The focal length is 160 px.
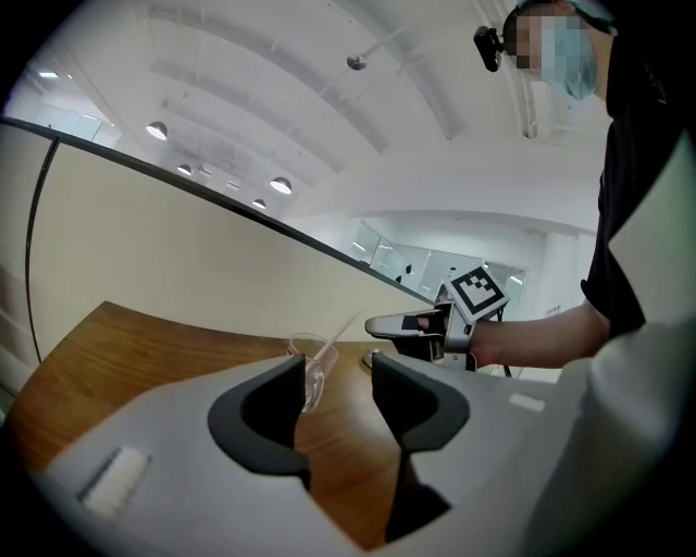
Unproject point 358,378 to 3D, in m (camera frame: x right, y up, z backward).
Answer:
(0.027, -0.251, -0.369)

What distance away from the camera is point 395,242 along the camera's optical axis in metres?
4.77

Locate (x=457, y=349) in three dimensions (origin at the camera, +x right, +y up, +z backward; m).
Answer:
(0.127, -0.084, -0.160)

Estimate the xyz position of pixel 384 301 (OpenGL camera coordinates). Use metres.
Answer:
(0.152, -0.104, -0.665)

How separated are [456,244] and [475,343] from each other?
4299 mm

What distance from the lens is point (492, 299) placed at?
156 mm

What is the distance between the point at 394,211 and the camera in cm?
260.2

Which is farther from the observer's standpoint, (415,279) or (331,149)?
(415,279)

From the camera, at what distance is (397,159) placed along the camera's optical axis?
274.4cm

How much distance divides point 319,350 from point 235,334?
0.21 meters

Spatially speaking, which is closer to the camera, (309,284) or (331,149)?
(309,284)

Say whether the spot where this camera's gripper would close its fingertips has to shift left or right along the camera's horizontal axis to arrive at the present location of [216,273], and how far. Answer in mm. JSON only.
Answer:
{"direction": "left", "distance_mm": 273}

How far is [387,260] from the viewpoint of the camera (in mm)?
4875

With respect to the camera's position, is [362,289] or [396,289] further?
[396,289]

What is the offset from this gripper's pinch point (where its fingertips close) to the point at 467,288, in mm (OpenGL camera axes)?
(140, 38, -67)

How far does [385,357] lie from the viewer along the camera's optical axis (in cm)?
10.2

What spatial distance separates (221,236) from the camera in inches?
10.67

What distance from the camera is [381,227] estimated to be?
173.63 inches

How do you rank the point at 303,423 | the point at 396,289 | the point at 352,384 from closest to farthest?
the point at 303,423 → the point at 352,384 → the point at 396,289

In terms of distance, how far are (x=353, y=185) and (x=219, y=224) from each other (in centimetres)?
386.3

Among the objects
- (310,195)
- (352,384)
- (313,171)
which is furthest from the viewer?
(310,195)

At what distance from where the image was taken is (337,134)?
285.8 cm

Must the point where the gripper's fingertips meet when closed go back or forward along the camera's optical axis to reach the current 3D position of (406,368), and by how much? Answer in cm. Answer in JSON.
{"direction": "back", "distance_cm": 2.5}

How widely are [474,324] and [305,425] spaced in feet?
0.86

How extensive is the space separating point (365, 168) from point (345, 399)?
4.17 meters

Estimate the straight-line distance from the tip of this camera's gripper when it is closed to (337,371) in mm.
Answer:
312

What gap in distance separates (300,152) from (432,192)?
3.35 m
